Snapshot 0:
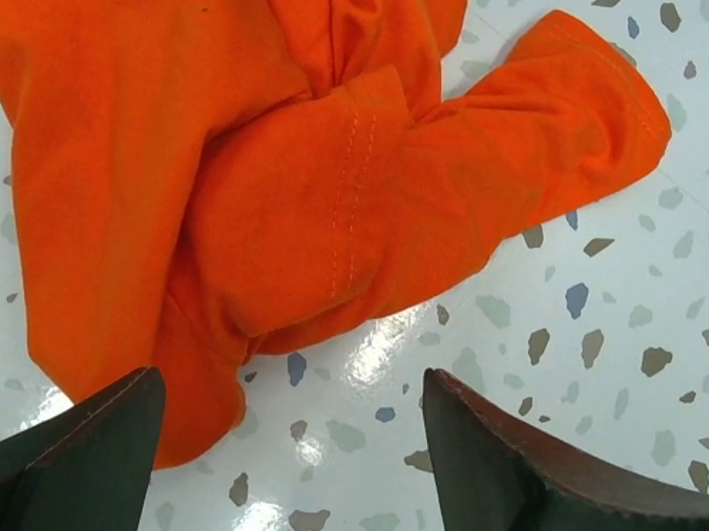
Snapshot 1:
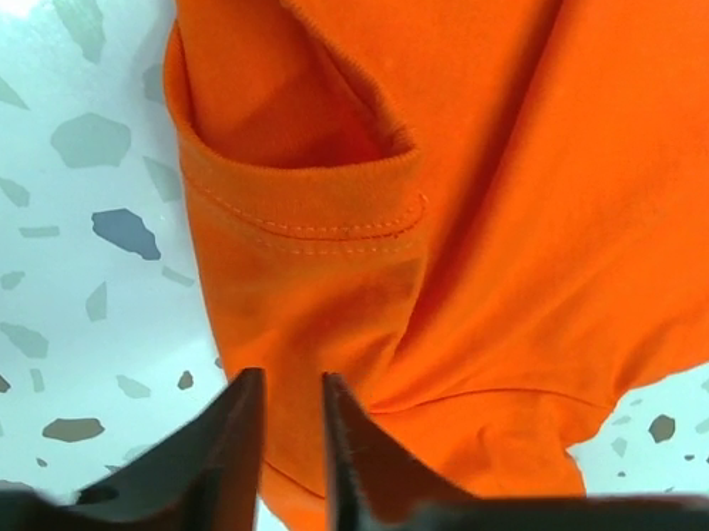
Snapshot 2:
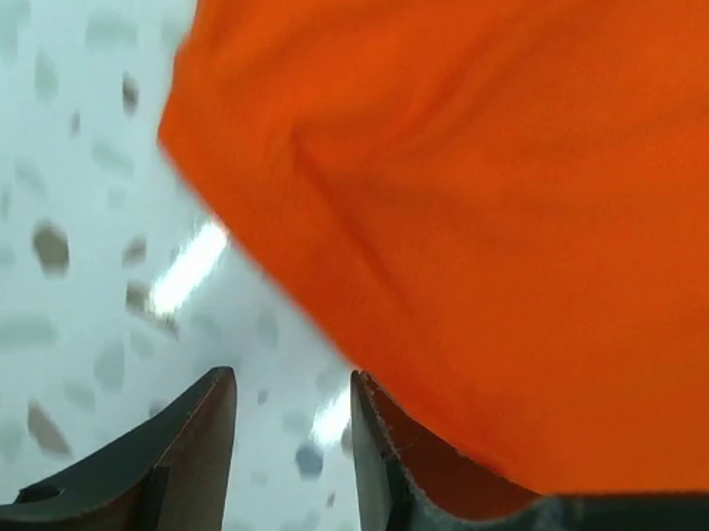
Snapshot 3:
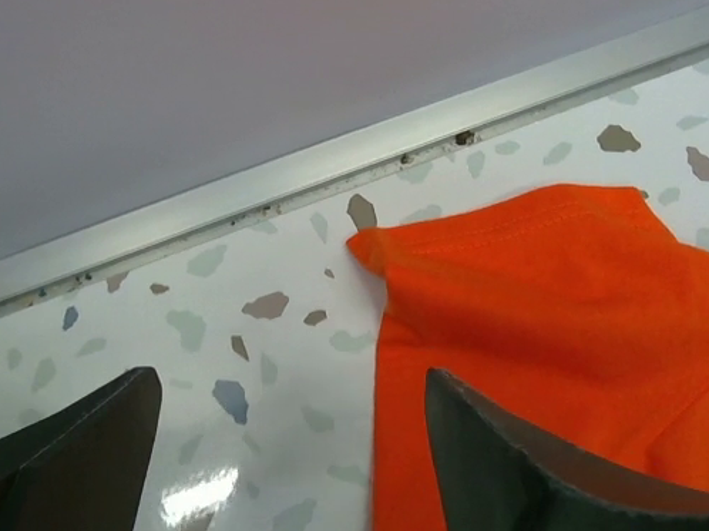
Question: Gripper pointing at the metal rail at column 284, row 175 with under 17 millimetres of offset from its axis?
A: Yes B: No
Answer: B

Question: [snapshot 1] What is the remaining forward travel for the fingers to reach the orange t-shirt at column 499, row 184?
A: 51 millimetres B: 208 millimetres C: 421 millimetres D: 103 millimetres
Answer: A

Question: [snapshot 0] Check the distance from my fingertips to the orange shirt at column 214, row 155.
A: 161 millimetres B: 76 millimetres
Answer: B

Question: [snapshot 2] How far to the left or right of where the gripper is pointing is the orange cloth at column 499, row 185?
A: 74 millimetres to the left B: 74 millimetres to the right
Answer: B

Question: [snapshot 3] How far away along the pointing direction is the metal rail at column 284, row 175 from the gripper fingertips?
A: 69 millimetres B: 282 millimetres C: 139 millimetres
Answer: C

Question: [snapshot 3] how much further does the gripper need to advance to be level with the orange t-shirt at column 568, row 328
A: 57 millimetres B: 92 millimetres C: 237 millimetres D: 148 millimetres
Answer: A

